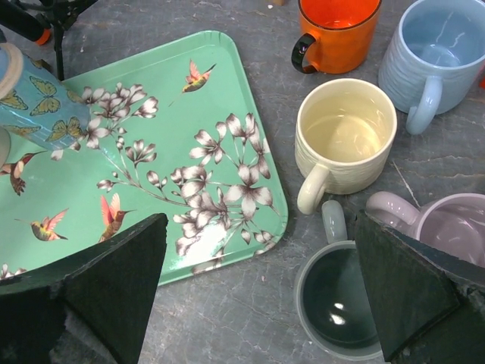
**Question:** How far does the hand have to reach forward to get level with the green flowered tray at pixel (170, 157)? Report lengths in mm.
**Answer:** 201 mm.

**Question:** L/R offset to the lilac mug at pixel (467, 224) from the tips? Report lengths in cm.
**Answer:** 21.1 cm to the right.

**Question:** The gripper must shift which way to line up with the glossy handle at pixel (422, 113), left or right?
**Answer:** Right.

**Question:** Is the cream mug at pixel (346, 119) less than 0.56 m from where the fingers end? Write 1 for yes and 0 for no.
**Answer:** 1

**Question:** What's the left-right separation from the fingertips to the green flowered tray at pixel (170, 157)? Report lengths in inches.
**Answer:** 4.5 in to the left.

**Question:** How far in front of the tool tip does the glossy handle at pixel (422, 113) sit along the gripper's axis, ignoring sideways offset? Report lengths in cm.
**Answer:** 16.9 cm.

